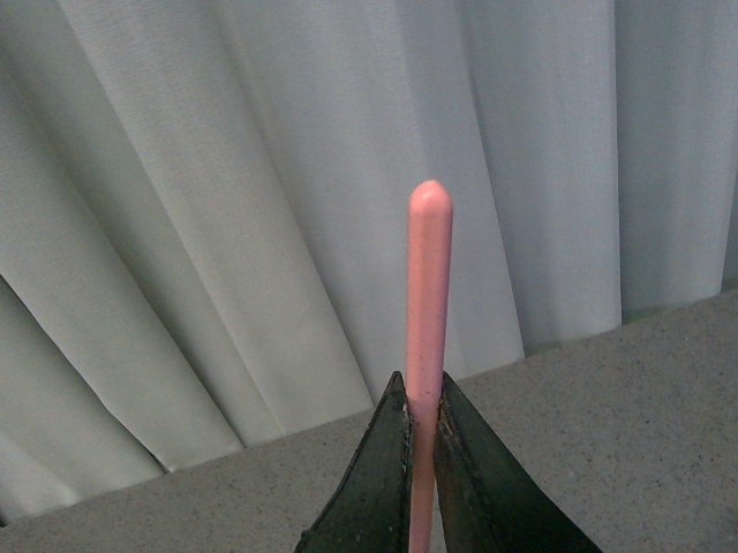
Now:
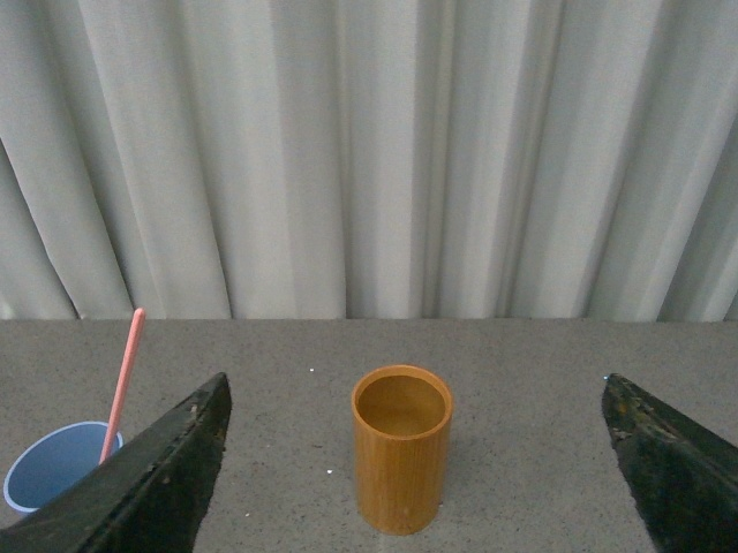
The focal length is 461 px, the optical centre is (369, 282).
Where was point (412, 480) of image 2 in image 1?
out of view
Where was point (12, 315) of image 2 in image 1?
[76, 497]
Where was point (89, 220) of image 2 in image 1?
[150, 339]
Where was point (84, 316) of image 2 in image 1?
[174, 467]
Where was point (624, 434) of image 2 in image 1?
on the gripper
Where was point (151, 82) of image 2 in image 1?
[199, 93]
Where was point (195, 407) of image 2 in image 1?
on the gripper
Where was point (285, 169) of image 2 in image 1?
[426, 169]
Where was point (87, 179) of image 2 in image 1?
[131, 281]
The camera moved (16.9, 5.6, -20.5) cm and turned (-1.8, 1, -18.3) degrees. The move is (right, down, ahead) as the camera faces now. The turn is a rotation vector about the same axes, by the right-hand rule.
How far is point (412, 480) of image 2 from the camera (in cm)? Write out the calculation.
In image 1: out of view, so can't triangulate
Depth ≈ 37.0 cm
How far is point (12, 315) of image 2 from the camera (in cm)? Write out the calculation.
In image 1: (76, 497)
Lens distortion: small
With the camera's turn undone = (76, 497) rotated by (1.8, -1, 18.3) degrees = (17, 379)
Shift in y = 379 - 315 = 64 px
Pixels from centre = 379 - 282 = 97 px
Depth = (focal length · move down - pixels from centre · move ahead) / shift = (461 · 5.6 - 97 · (-20.5)) / 64 = (2581.6 - (-1988.5)) / 64 = 4570.1 / 64 = 71.4 cm
